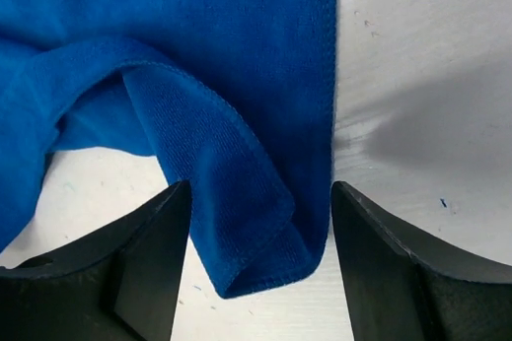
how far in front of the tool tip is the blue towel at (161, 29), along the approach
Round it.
7 cm.
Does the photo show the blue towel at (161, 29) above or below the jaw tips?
Above.
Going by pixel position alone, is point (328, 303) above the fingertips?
No.
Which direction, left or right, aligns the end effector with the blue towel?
Left.
